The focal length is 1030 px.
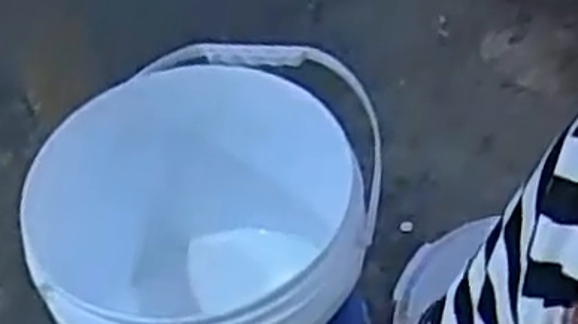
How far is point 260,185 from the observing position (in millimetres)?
1179

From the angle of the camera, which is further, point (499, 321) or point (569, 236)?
point (499, 321)

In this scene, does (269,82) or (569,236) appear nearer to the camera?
(569,236)

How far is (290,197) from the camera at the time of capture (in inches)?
47.24

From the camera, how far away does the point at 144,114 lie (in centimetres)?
106.2

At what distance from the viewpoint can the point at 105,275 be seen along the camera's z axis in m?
1.239

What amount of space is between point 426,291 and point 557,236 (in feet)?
3.247

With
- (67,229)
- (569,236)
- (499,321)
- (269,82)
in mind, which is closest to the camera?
(569,236)

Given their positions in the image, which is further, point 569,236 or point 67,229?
point 67,229

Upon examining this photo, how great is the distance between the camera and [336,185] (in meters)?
1.192

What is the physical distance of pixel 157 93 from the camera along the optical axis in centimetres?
103.6

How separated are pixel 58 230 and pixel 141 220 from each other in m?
0.091

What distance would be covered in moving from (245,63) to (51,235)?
304 mm

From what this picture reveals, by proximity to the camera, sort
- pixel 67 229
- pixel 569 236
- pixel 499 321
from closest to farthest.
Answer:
pixel 569 236 → pixel 499 321 → pixel 67 229

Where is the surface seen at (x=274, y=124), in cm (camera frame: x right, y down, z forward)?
(-1.6, -3.9, 110.2)

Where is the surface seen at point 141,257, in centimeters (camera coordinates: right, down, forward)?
(-17.6, 11.4, 123.5)

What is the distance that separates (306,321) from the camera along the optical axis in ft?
2.912

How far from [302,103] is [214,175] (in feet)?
0.486

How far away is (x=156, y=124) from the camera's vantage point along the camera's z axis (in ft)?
3.537

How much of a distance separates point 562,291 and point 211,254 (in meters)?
0.969

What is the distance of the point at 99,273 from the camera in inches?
48.68

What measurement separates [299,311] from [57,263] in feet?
1.385

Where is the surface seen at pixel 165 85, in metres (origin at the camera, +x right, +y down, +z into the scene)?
(-0.122, -0.075, 1.030)
